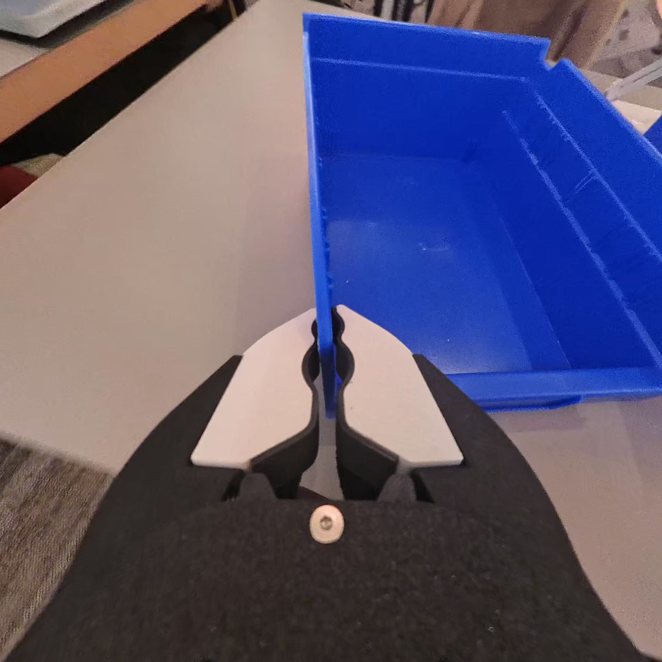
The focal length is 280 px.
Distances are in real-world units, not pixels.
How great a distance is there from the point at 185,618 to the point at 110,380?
0.185m

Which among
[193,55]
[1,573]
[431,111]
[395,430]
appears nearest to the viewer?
[395,430]

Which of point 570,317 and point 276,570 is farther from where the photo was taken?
point 570,317

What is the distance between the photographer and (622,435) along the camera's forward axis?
0.635 ft

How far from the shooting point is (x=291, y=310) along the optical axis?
0.214 metres

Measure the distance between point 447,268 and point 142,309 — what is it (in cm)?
24.8

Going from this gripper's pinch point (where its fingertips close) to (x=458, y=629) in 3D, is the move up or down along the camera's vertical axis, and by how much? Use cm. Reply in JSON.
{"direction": "down", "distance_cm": 5.1}

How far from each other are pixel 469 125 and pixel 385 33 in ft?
0.386

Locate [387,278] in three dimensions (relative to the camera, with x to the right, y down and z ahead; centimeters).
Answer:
(4.8, -4.5, 23.7)

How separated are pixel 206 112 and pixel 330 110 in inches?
6.17

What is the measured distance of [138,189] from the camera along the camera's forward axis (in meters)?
0.256

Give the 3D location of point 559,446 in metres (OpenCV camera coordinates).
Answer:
(0.154, 0.078, 0.186)

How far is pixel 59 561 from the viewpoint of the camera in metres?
0.680

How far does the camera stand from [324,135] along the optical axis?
28.6 cm

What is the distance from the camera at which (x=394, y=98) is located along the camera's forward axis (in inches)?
10.33

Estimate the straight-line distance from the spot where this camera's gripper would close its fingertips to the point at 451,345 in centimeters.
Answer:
12.0

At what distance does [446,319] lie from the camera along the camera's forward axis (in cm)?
22.4

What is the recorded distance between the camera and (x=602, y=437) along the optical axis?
192 mm

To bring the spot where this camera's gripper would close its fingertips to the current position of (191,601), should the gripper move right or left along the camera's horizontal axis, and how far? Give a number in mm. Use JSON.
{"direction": "left", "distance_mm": 19}

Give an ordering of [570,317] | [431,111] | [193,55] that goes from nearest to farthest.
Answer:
1. [570,317]
2. [431,111]
3. [193,55]

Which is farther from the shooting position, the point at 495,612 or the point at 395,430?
the point at 395,430

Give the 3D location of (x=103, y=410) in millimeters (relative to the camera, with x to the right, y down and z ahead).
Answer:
(-139, 49, 170)

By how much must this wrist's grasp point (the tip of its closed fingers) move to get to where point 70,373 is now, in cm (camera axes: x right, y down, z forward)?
(-16.6, 3.7, 3.4)

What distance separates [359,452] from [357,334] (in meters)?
0.047

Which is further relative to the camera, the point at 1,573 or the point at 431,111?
the point at 1,573

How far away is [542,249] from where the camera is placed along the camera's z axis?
23.7 centimetres

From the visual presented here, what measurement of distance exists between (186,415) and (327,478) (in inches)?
4.65
